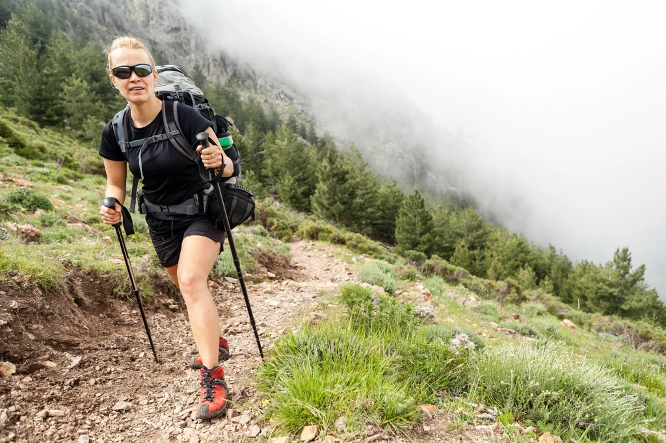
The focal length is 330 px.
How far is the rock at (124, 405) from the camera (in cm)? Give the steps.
Opposite edges: (114, 404), (132, 408)
Real size ≈ 15.1 cm
Size in the image = sqrt((132 - 114)^2 + (408 - 404)^2) = 18 px
Distance = focal length * real size / size in the image = 330 * 15.1 / 18 = 276.8 cm
